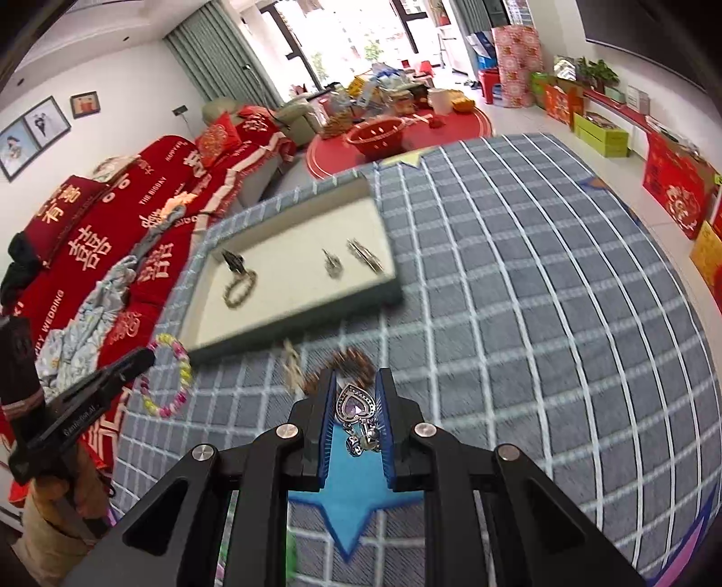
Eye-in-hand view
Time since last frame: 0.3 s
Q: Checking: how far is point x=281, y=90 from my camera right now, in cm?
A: Approx. 265.3 centimetres.
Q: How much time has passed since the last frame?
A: 0.3 s
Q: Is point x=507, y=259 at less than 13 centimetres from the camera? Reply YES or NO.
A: NO.
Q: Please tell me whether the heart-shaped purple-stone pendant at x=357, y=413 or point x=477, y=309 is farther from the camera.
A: Point x=477, y=309.
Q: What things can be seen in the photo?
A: There are two black grippers, a shallow tray, bracelets and other small jewelry, a checked tablecloth, a sofa with red covers, cushions, a red table with items on it, bags and boxes, curtains, framed pictures and a wall-mounted screen.
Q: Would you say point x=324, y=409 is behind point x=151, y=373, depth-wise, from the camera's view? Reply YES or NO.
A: NO.
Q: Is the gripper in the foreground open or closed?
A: Mostly closed, around a pendant
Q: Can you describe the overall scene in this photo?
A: A living room is seen from just above a table covered with a grey and white checked cloth, where a shallow tray and several pieces of jewelry are laid out. A black gripper is in the foreground, and a second gripper holds a beaded bracelet at the left. Behind the table are a sofa with red covers, a round red table piled with items, and a bright window with green curtains.
